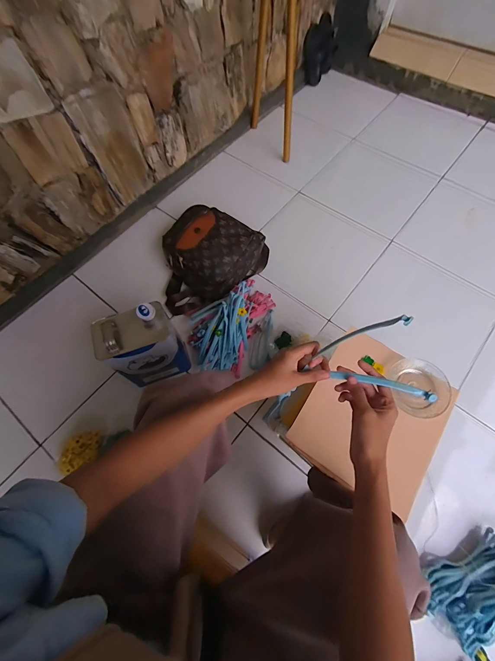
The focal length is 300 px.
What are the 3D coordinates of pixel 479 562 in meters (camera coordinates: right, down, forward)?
(0.474, 0.472, 0.607)

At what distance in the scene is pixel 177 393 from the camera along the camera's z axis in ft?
1.408

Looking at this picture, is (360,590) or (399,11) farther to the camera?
(399,11)

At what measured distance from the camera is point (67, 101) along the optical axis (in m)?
0.752

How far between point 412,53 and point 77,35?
1.289 metres

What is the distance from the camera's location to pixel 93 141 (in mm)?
854

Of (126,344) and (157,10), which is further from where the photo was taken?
(157,10)

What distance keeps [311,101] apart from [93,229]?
116.1 cm

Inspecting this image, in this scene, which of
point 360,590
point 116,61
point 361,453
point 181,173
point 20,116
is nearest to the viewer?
point 360,590

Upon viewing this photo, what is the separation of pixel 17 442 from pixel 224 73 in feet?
4.817

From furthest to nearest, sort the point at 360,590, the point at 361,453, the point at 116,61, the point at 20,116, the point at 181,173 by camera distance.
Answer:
the point at 181,173 > the point at 116,61 > the point at 20,116 > the point at 361,453 > the point at 360,590

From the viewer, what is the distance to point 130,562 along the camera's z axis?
0.381 metres

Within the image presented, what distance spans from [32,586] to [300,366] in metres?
0.350

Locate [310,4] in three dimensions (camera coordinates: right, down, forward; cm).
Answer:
(24.7, -127.6, 116.7)

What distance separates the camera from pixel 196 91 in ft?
3.296

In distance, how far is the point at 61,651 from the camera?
0.183 m

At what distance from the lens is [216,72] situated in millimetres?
1024

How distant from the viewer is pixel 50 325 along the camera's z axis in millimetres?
1012

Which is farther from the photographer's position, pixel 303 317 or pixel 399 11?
pixel 399 11

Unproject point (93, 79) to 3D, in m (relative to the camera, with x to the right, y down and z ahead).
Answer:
(-0.399, -0.650, 0.769)

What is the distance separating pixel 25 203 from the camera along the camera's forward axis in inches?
31.80

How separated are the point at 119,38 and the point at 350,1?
1054 millimetres

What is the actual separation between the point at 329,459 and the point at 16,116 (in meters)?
1.017
